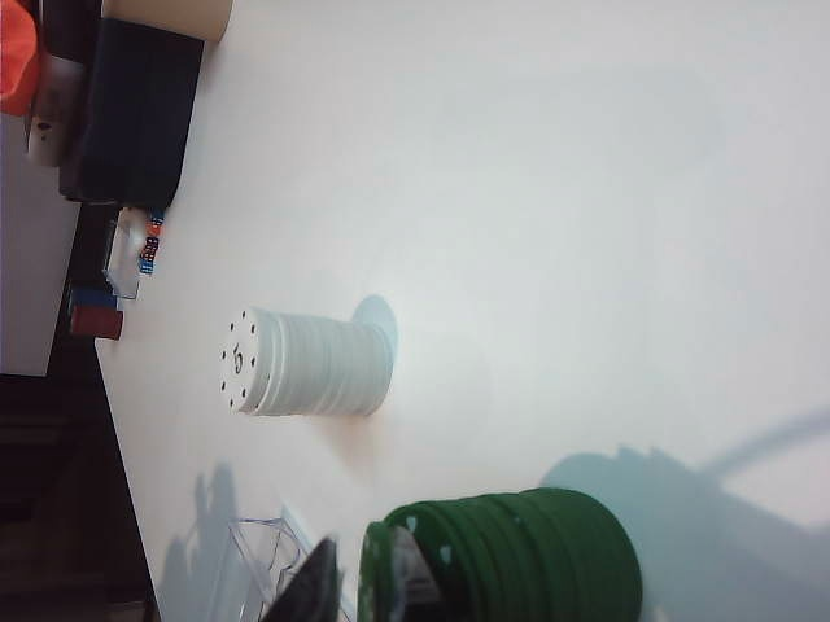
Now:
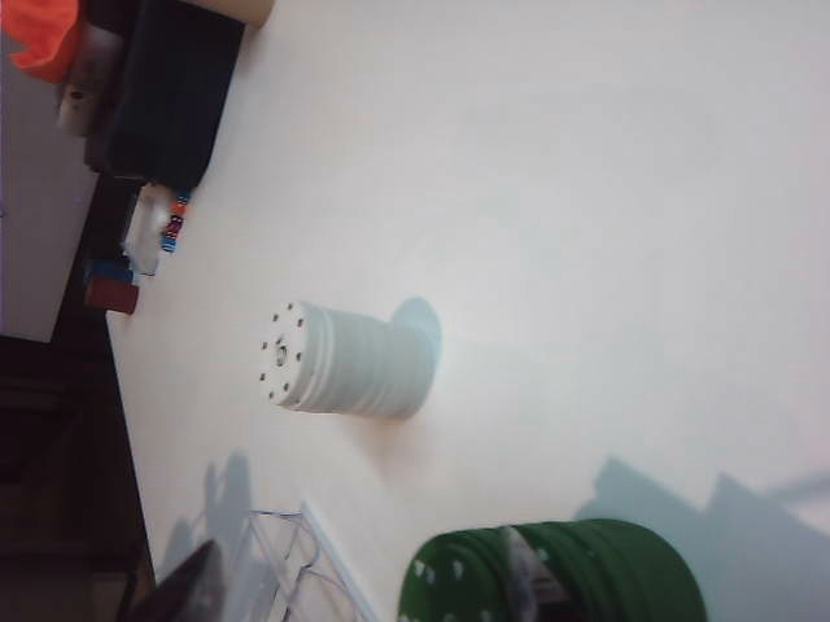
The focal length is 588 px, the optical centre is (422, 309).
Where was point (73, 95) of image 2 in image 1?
[40, 126]
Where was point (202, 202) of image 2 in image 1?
[175, 222]
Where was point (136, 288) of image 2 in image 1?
[120, 313]
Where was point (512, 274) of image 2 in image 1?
[456, 263]
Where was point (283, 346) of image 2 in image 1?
[239, 353]
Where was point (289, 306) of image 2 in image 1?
[243, 314]
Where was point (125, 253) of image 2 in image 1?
[108, 279]
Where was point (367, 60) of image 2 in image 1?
[316, 68]
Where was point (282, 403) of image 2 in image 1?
[241, 409]
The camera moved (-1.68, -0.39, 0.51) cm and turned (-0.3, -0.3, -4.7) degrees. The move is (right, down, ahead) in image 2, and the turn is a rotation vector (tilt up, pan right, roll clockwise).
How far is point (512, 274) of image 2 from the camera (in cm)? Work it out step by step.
Same point in image 1: (456, 263)
Lens distortion: small
With the camera's turn undone = (456, 263) rotated by (0.3, 0.3, 4.7) degrees = (463, 263)
Disparity in x = 463 - 512 = -49 px
Pixels from centre = 463 - 422 = 41 px
Depth = (focal length * move right - pixels from centre * move ahead) / disparity = (588 * (-1.68) - 41 * 0.51) / (-49) = (-987.84 - 20.91) / (-49) = -1008.75 / (-49) = 20.6 cm
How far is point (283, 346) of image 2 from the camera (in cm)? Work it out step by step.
Same point in image 1: (239, 353)
Lens distortion: small
With the camera's turn undone = (239, 353) rotated by (0.3, 0.3, 4.7) degrees = (240, 335)
Disparity in x = 240 - 283 = -43 px
Pixels from centre = 240 - 422 = -182 px
Depth = (focal length * move right - pixels from centre * move ahead) / disparity = (588 * (-1.68) - (-182) * 0.51) / (-43) = (-987.84 - (-92.82)) / (-43) = -895.02 / (-43) = 20.8 cm
